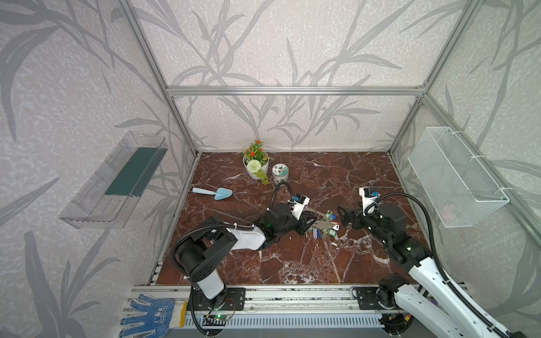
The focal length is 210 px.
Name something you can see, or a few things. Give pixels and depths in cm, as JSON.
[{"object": "potted artificial flower plant", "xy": [255, 160], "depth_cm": 98.9}]
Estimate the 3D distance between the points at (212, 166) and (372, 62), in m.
0.95
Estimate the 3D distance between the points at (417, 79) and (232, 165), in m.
1.01
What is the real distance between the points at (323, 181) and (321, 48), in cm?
61.9
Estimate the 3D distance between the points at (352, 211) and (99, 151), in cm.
82.3
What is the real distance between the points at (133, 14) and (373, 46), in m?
0.91
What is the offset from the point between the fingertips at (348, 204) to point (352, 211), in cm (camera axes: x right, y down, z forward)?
-1.4, 0.8, -9.6
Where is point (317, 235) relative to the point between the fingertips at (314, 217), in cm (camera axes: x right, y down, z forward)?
1.6, 8.8, 4.5
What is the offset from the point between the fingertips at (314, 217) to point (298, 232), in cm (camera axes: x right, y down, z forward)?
-7.0, 4.0, -6.8
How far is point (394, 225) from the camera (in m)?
0.56
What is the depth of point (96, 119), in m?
0.64
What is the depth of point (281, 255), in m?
0.86
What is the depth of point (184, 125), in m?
1.11
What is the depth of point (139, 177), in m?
0.64
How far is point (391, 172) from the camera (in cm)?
115.2
